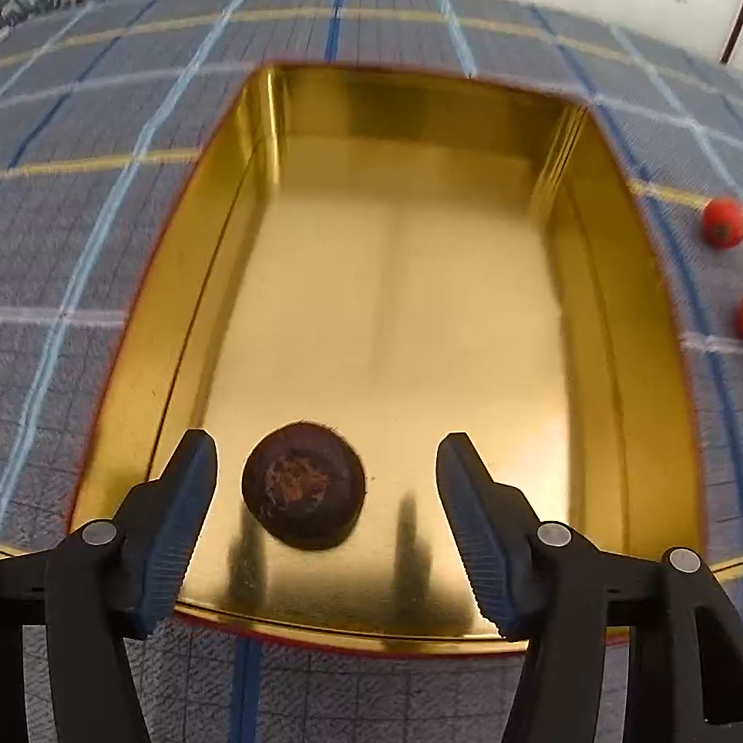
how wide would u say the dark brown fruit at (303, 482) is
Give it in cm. About 3.7 cm.
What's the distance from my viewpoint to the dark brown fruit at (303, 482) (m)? About 0.132 m.
